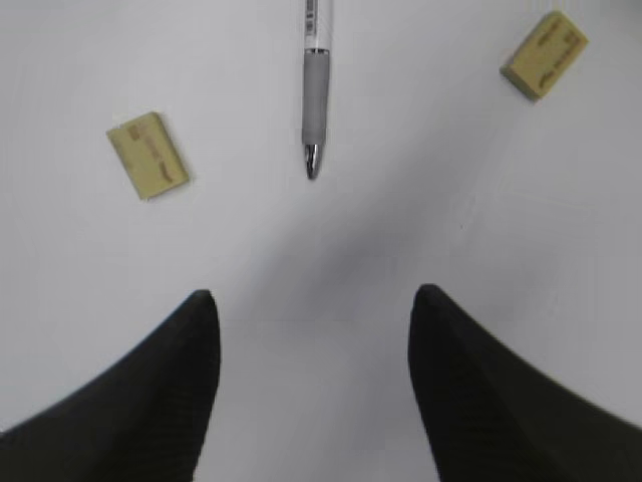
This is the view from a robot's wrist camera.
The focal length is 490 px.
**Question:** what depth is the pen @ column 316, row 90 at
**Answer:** about 21.5 cm

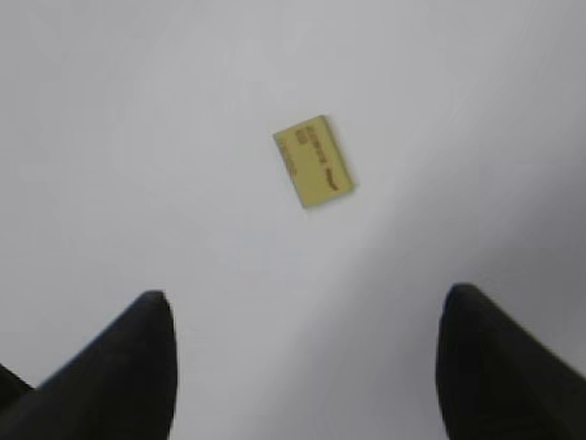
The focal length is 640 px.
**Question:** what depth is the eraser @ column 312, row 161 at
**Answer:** about 24.0 cm

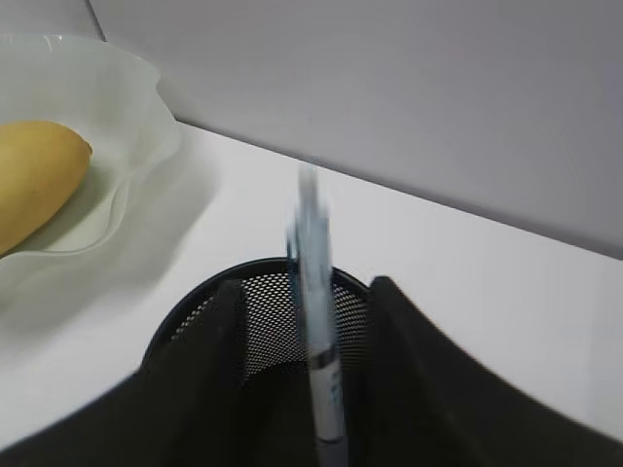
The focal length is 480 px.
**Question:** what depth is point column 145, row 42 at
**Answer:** about 32.2 cm

